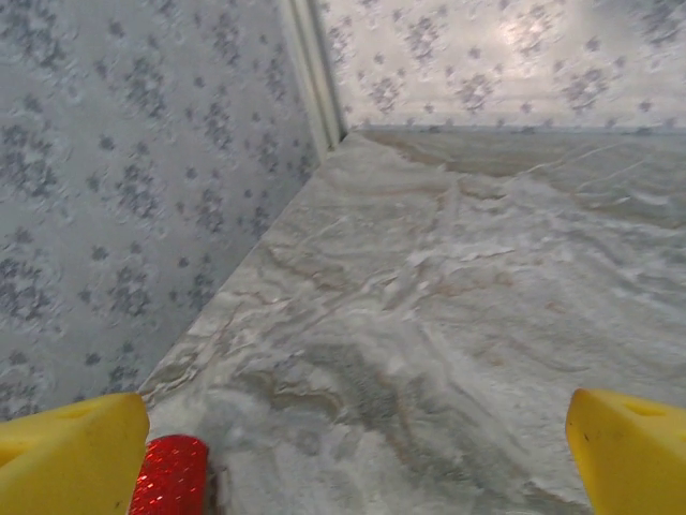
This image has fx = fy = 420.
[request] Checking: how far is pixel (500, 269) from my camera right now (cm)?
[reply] 33.3 cm
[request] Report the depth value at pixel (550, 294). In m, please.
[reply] 0.305 m
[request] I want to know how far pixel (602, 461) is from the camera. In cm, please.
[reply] 8.1 cm
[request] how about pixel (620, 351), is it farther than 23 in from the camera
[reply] No
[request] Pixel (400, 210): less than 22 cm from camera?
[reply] No
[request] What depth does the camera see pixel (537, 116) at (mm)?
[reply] 484 mm
